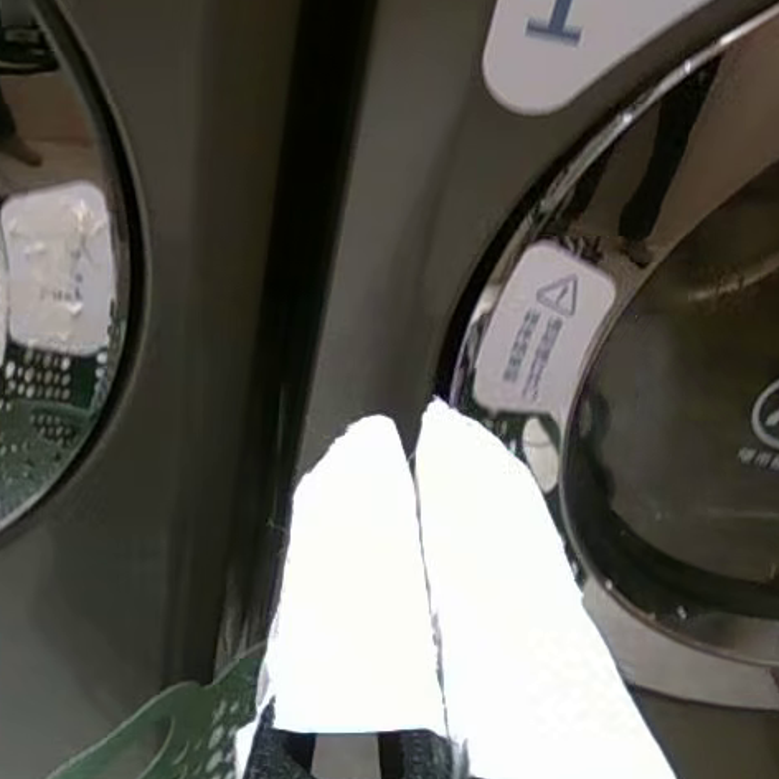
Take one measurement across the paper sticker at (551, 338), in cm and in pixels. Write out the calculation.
Real span ≈ 5.2 cm
Opposite edges: (492, 313), (586, 353)
Apparent span = sqrt((586 - 492)^2 + (353 - 313)^2) = 102 px
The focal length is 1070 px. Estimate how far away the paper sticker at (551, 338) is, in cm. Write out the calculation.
Distance from the camera = focal length * real span / apparent span = 1070 * 5.2 / 102 = 54.5 cm
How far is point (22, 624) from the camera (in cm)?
75.4
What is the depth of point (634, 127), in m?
0.450
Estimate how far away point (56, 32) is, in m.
0.453
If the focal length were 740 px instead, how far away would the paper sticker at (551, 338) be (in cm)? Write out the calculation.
Distance from the camera = focal length * real span / apparent span = 740 * 5.2 / 102 = 37.7 cm
